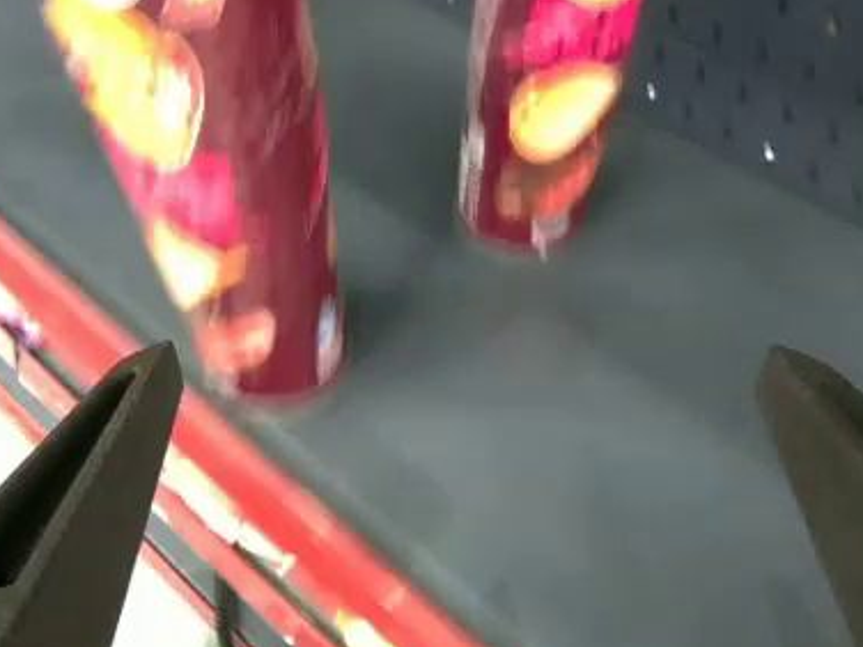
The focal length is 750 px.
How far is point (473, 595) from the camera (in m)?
0.279
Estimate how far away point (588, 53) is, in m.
0.277
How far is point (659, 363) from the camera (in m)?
0.334
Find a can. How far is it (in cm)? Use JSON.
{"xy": [551, 26], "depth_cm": 26.8}
